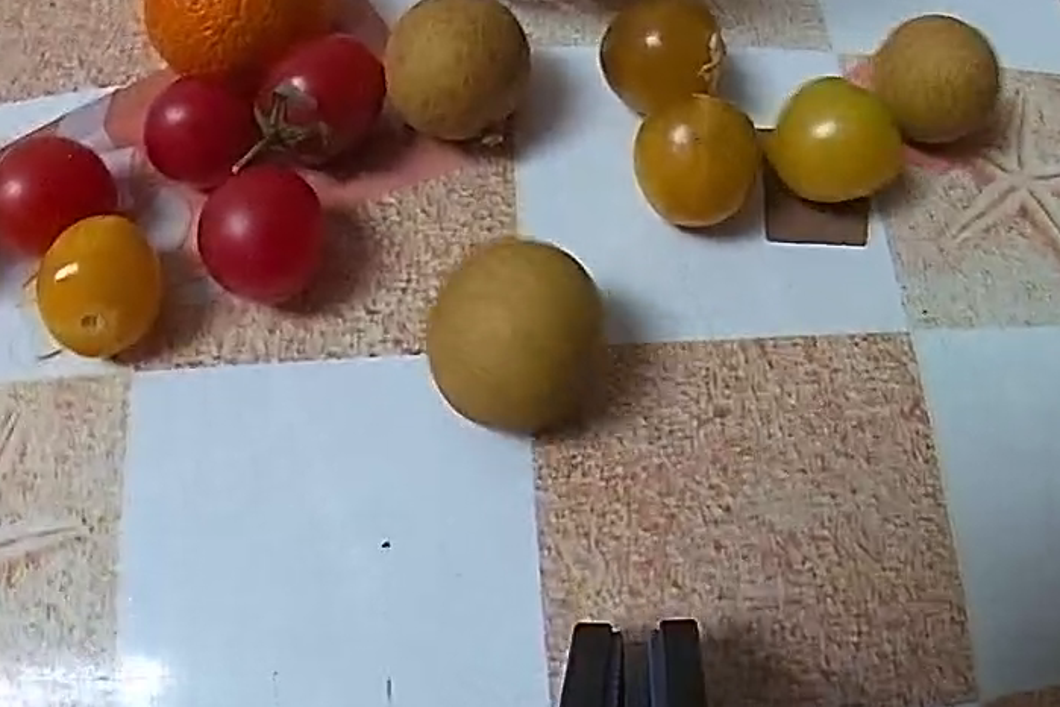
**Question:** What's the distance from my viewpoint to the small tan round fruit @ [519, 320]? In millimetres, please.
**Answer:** 127 millimetres

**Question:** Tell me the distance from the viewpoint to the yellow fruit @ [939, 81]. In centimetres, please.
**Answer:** 15.4 centimetres

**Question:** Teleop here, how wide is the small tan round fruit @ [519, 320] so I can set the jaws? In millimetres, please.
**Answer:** 25 millimetres

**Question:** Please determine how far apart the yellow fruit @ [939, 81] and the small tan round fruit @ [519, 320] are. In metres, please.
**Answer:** 0.088 metres

